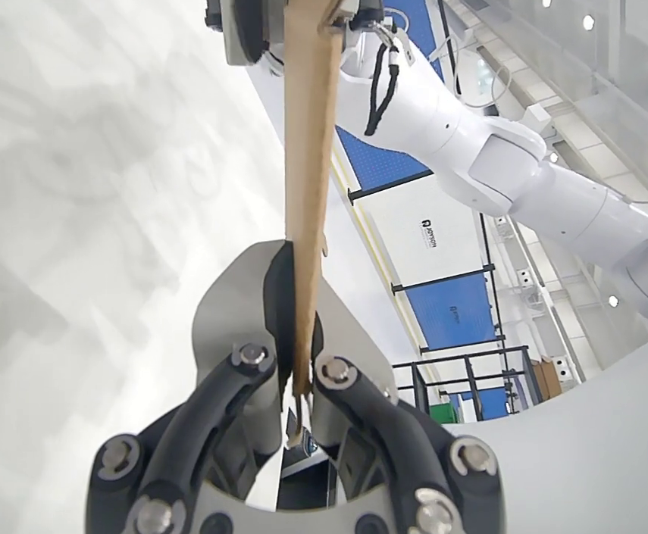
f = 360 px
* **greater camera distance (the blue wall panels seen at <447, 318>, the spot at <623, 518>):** blue wall panels seen at <447, 318>
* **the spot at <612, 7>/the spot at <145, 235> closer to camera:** spot at <145, 235>
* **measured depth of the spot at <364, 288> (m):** 3.30
